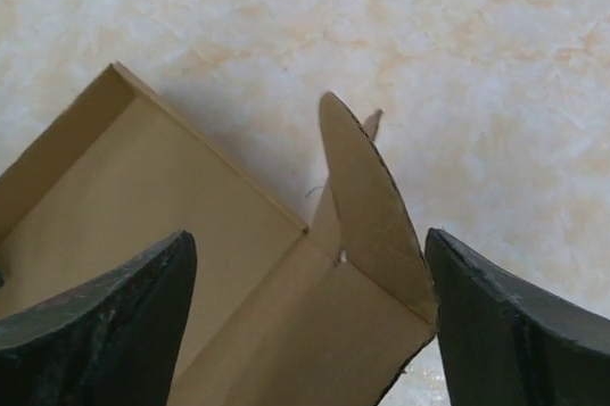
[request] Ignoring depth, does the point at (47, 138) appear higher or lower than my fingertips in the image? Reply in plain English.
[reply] The point at (47, 138) is higher in the image.
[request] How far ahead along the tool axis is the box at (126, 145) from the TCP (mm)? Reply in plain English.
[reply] In the pointing direction, the distance still to close between the jaws and the box at (126, 145) is 206 millimeters.
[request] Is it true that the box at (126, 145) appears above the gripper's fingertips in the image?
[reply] Yes.
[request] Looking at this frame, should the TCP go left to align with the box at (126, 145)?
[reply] Yes.
